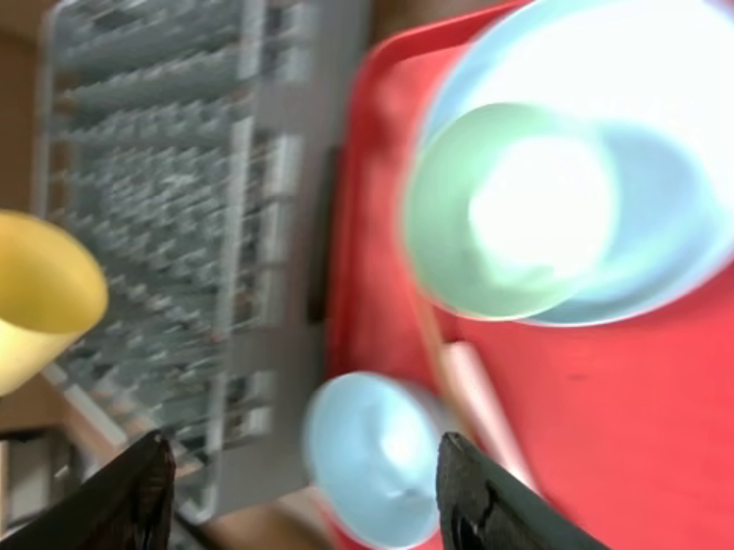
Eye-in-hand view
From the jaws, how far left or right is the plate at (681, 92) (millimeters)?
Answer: About 185 mm to the right.
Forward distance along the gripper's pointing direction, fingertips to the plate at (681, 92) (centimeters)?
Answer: Roughly 18.7 cm.
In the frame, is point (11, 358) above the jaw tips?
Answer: Yes.
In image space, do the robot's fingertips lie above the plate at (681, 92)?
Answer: No.
